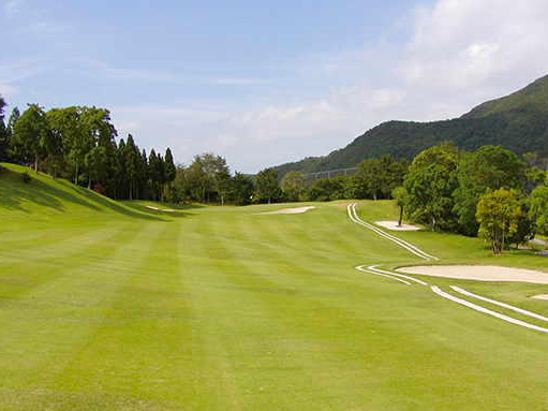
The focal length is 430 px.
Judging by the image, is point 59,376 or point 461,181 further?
point 461,181

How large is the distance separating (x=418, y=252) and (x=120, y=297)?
35244mm

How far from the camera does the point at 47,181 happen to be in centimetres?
5408

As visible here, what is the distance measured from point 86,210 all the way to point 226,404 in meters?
47.3

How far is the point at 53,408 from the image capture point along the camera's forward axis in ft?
15.7

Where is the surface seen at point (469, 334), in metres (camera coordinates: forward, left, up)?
(9.62, -4.26, -2.82)

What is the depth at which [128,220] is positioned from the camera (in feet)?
155

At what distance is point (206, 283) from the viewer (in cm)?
1461

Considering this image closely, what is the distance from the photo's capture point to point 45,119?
180 ft

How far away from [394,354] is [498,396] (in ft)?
6.69

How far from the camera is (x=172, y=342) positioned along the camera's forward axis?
7.76 meters

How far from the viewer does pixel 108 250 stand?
2256 cm

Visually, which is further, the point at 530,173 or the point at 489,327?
the point at 530,173

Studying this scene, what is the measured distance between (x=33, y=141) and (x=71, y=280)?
49.6m

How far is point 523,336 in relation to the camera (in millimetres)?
9605

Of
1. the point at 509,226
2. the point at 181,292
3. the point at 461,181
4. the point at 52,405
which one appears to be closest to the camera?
the point at 52,405

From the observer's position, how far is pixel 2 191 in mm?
43382

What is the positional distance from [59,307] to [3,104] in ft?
159

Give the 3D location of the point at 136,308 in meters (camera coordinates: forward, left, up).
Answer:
(10.12, 3.29, -2.47)

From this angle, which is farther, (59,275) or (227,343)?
(59,275)

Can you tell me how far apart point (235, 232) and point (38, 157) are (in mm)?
34792

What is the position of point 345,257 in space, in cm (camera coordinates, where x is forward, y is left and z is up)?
(3336, -550, -398)

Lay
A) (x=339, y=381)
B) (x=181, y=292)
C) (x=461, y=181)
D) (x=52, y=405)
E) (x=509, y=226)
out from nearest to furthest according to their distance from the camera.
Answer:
(x=52, y=405)
(x=339, y=381)
(x=181, y=292)
(x=509, y=226)
(x=461, y=181)
